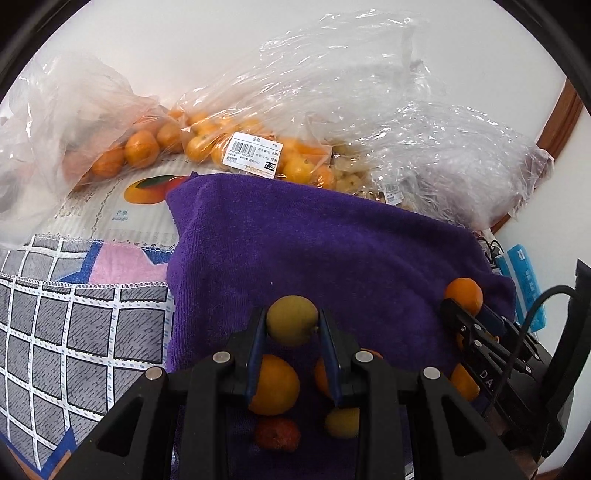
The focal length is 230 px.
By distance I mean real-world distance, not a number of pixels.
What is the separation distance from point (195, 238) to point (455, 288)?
21.7cm

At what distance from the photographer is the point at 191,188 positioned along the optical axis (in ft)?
0.50

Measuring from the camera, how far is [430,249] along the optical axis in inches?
9.04

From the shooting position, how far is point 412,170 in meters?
0.21

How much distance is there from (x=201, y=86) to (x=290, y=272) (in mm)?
226

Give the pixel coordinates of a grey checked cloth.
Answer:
[55, 332]

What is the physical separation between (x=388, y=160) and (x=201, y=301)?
0.736 ft

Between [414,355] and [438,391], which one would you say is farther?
[414,355]

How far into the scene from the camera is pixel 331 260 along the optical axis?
0.18 meters

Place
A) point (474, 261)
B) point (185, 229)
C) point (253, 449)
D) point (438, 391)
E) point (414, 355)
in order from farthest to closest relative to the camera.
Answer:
1. point (474, 261)
2. point (414, 355)
3. point (185, 229)
4. point (253, 449)
5. point (438, 391)

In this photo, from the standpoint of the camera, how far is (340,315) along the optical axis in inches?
6.19

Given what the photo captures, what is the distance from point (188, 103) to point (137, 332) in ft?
0.77

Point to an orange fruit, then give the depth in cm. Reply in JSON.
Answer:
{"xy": [275, 384], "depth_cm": 9.4}

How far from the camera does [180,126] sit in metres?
0.20

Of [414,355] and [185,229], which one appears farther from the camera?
[414,355]

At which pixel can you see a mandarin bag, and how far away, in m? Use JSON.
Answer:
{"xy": [122, 151], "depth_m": 0.164}

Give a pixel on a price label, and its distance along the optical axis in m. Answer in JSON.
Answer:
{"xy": [253, 151], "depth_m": 0.197}

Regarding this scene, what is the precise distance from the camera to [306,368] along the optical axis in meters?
0.13

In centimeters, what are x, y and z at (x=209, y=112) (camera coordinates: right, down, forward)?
(-8.6, -15.2, 19.2)

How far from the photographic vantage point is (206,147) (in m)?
0.20

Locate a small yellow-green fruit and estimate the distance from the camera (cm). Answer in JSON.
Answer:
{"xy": [292, 321], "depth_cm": 10.7}

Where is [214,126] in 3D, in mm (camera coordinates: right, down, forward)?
(-80, -135, 197)
